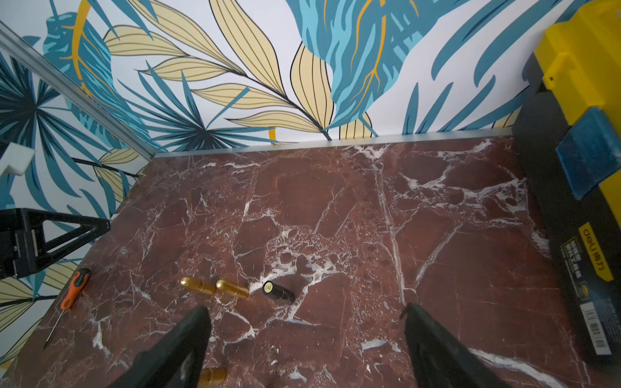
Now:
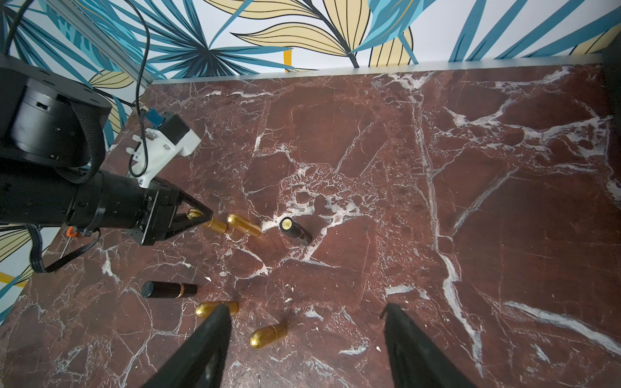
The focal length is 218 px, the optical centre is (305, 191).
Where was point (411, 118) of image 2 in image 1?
[375, 183]
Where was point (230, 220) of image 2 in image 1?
[219, 285]
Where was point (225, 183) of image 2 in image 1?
[217, 247]
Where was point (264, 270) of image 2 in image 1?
[251, 332]
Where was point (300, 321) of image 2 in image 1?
[285, 384]
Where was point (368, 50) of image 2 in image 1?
[336, 128]
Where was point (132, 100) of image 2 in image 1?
[136, 171]
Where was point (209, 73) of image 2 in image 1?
[205, 146]
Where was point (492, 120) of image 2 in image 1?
[438, 183]
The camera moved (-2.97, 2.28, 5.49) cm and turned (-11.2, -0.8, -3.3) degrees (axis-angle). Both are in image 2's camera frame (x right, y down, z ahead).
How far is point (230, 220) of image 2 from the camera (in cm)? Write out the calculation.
In image 1: (219, 285)
Lens distortion: small, but non-square pixels can throw off triangulation
Depth by eye ≈ 30.0 cm
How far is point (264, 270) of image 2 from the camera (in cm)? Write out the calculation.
In image 1: (251, 332)
Lens distortion: small, but non-square pixels can throw off triangulation
Depth by eye ≈ 33.3 cm
